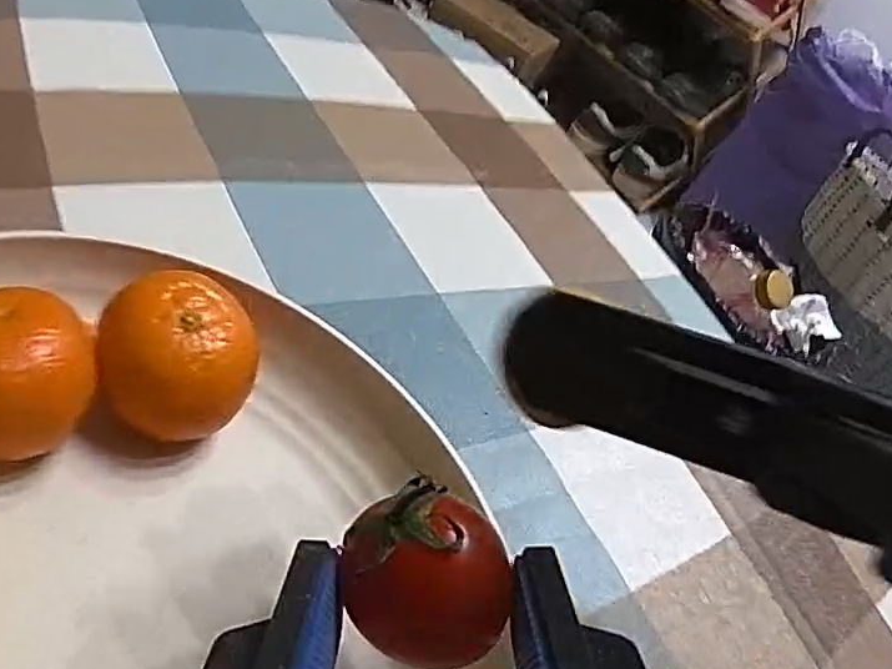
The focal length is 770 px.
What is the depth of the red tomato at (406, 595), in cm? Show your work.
Actual size ≈ 2.9 cm
Edges: (356, 628), (498, 535)
Size in pixels = √((498 − 356)² + (628 − 535)²) = 170 px
Depth = focal length × actual size ÷ size in pixels = 770 × 2.9 ÷ 170 = 13.1 cm
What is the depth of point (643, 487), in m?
0.294
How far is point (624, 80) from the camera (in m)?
1.624
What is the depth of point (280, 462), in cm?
21.9
